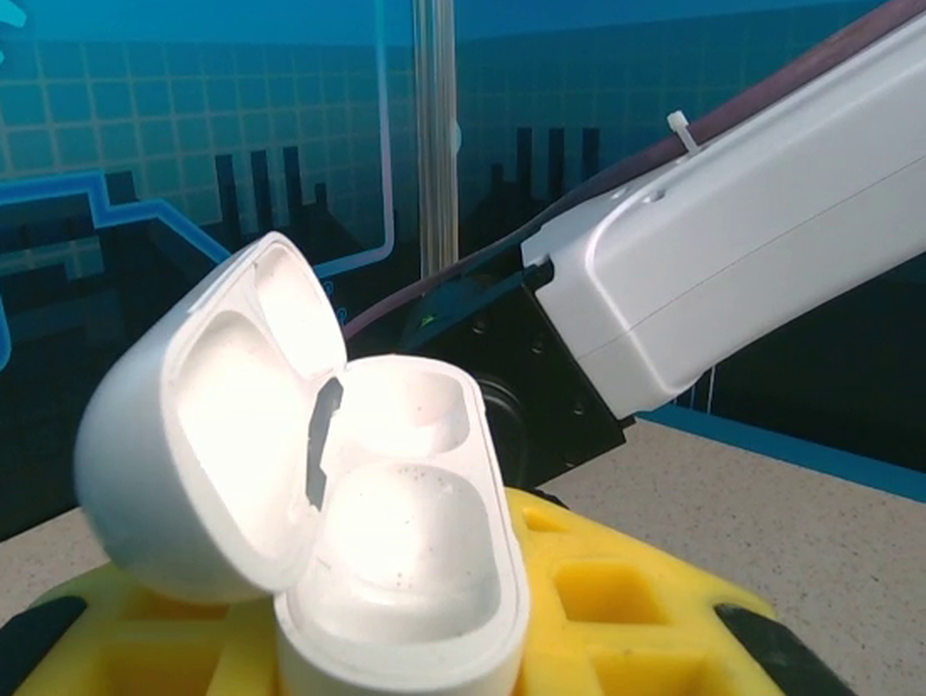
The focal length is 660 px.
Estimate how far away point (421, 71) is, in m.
0.834
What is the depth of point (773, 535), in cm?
51.1
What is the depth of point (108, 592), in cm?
6.7
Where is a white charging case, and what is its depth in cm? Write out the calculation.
Location: (228, 486)
Opposite edges: (132, 349), (522, 643)
Span in pixels = √((522 − 132)² + (643 − 349)²) = 488 px
True span ≈ 4.0 cm
Depth = focal length × true span / span in pixels = 660 × 4.0 / 488 = 5.4 cm
